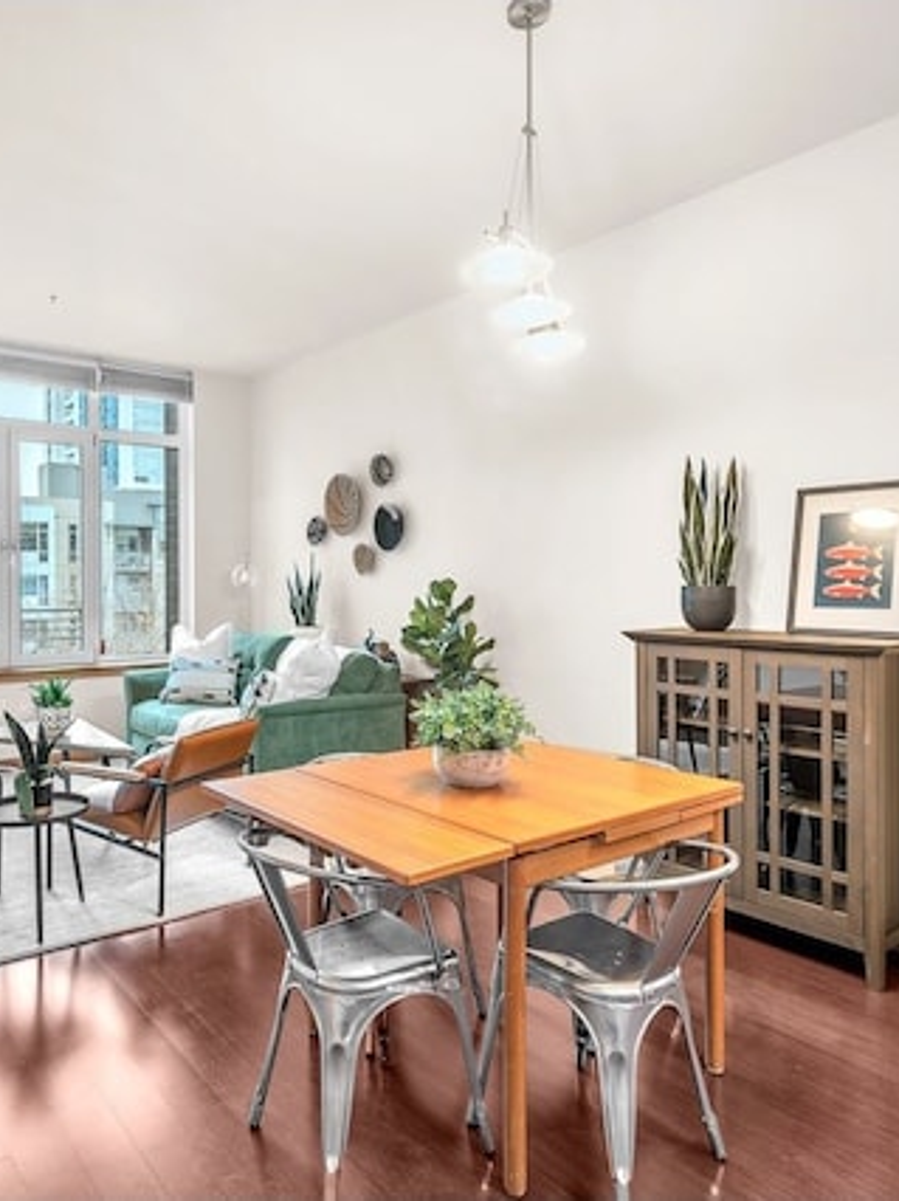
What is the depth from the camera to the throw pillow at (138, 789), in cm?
344.9
